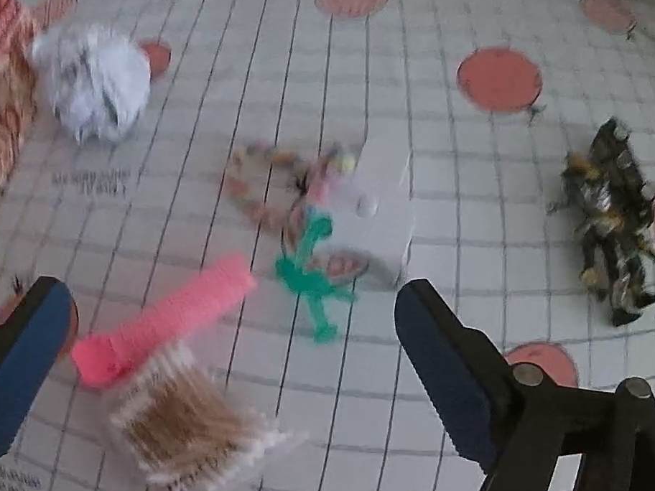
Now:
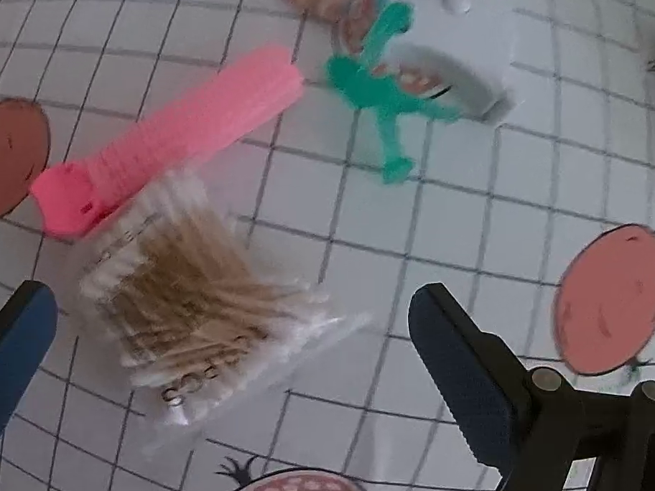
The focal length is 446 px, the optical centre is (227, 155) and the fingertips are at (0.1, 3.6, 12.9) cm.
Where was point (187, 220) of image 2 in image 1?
[180, 375]
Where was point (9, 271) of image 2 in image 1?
[49, 410]
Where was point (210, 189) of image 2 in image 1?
[196, 355]
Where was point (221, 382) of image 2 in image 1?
[207, 480]
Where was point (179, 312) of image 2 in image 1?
[177, 435]
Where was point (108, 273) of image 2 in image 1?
[128, 409]
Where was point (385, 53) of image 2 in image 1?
[314, 252]
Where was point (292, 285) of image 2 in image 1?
[253, 415]
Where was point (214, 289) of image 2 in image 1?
[201, 419]
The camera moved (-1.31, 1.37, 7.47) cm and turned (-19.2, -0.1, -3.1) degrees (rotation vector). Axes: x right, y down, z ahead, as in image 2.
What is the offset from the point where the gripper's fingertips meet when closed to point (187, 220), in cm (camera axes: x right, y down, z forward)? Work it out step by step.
In image 1: (180, 375)
Lens distortion: too large to triangulate
Estimated depth ≈ 13.4 cm
Right of the camera = (x − centre x) × depth / focal length = (187 − 227) × 13.4 / 446 = -1.2 cm
Down from the camera = (y − centre y) × depth / focal length = (220 − 155) × 13.4 / 446 = 2.0 cm
Offset = (right, down, depth) − fingertips = (-1.2, 2.0, 13.4) − (0.1, 3.6, 12.9) = (-1.3, -1.6, 0.5) cm
Is that point where the fingertips would close? maybe
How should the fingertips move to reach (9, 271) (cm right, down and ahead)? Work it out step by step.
In image 1: (49, 410)
Lens distortion: too large to triangulate
Estimated depth ≈ 17.8 cm
Right of the camera ≈ -9.8 cm
Down from the camera ≈ 5.2 cm
Offset = (right, down, depth) − fingertips = (-9.8, 5.2, 17.8) − (0.1, 3.6, 12.9) = (-9.9, 1.6, 4.9) cm
Is that point where the fingertips would close? no
